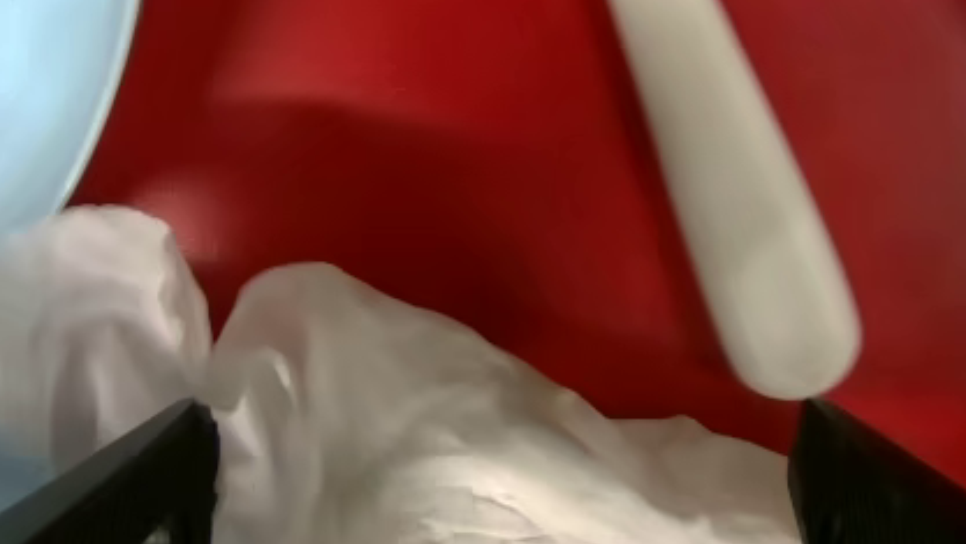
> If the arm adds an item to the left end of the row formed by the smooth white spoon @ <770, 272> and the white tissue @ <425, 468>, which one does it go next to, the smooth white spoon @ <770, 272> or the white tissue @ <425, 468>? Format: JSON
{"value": "the white tissue"}
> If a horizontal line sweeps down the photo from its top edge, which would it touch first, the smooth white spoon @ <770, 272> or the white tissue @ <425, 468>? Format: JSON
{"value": "the smooth white spoon"}
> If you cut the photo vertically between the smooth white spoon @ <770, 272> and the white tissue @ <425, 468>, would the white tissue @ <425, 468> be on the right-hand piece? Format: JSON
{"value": "no"}
